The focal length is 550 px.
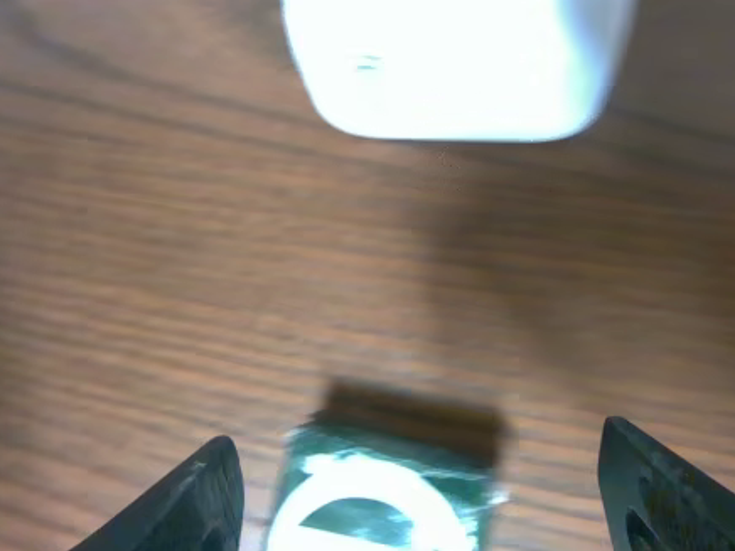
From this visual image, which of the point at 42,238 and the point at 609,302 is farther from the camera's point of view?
the point at 42,238

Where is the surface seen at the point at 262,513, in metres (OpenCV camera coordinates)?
(-0.035, 0.080, 0.186)

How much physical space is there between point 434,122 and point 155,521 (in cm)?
13.7

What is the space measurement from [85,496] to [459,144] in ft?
0.598

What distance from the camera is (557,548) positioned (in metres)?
0.167

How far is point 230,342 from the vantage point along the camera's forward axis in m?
0.198

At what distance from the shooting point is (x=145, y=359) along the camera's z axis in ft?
0.665

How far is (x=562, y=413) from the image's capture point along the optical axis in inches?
6.79

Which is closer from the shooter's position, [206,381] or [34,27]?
[206,381]

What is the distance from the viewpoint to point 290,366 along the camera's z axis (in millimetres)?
192

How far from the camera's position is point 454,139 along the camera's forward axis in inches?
7.45

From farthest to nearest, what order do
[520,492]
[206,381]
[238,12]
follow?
[238,12] → [206,381] → [520,492]

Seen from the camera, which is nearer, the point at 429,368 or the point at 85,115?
the point at 429,368

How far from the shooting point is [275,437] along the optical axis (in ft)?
0.621

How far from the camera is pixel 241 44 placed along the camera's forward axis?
21.6 centimetres

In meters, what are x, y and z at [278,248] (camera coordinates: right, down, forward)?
(-0.031, -0.010, 0.200)

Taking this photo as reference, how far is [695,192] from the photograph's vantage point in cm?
17.5

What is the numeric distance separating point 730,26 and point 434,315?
14.5cm

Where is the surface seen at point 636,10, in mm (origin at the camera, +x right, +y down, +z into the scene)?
(96, -95, 188)

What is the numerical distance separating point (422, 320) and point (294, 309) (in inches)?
1.79

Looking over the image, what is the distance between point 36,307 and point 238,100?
0.110 meters

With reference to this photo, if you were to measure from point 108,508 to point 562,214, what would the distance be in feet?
0.616

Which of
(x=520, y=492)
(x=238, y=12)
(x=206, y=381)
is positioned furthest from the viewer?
(x=238, y=12)
